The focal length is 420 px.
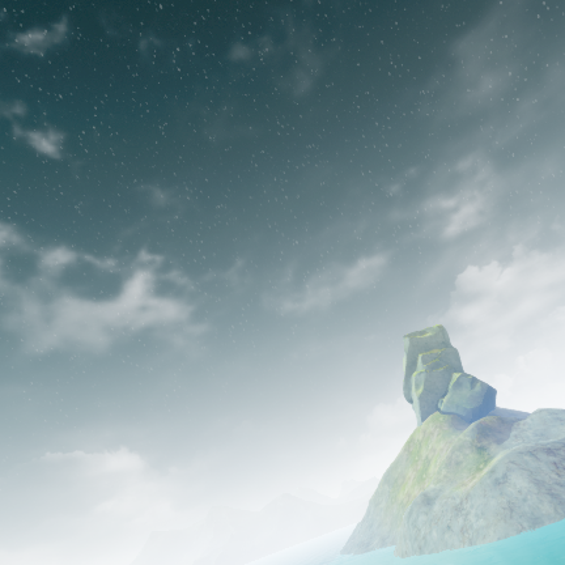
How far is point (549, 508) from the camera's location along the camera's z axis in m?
27.6

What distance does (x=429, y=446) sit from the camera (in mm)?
53625

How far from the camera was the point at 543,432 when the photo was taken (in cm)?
3757

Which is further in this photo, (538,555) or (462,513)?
(462,513)

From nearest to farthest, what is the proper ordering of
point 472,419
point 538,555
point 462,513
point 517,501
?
point 538,555 < point 517,501 < point 462,513 < point 472,419

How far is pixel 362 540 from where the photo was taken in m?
55.0

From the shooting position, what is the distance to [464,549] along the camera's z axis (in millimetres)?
28716

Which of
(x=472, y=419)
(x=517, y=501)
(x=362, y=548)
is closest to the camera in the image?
(x=517, y=501)

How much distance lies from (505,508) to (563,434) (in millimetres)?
10912

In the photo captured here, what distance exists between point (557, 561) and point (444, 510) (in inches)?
381

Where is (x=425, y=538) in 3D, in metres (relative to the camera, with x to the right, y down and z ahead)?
(11.14, 20.58, 32.73)

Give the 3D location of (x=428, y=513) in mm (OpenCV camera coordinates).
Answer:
(11917, 19570, 34616)

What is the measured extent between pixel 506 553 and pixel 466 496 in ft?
20.8

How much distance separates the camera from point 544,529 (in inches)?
1043

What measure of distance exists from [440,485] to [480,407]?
21564 mm

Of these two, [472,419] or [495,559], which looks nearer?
[495,559]

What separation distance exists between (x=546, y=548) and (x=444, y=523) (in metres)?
7.97

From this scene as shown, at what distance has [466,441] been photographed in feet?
131

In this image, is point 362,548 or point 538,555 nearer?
point 538,555

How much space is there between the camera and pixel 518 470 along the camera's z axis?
3093cm

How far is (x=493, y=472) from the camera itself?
32.0m

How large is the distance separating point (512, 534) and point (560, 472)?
228 inches

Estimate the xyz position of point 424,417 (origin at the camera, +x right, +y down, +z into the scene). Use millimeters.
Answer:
(19852, 20027, 60711)
